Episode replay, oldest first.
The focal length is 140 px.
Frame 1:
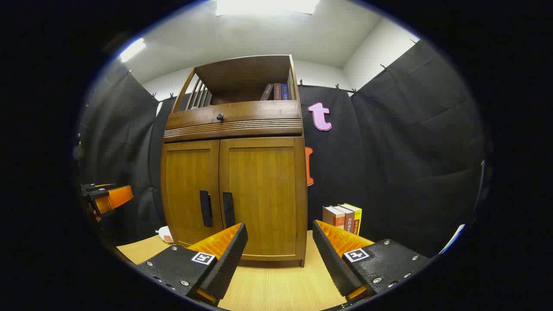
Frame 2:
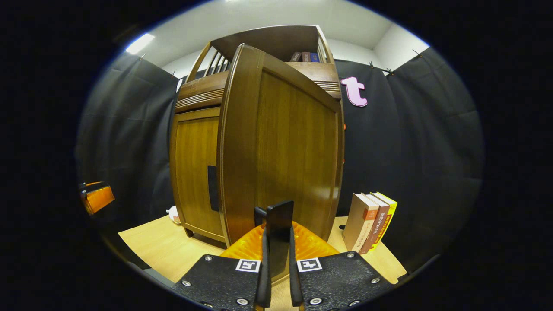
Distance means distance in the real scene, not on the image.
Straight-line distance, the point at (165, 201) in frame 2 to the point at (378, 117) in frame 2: 199.7 cm.
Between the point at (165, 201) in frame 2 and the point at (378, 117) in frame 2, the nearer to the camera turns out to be the point at (378, 117) in frame 2.
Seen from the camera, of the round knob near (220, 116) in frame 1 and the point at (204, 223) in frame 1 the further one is the round knob near (220, 116) in frame 1.
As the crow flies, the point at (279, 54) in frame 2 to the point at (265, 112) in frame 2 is 86.2 cm.
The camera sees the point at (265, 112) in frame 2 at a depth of 15.7 cm.
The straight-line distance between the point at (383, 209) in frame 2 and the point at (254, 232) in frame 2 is 47.7 cm.
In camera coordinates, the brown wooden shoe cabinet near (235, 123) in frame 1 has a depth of 48.3 cm.
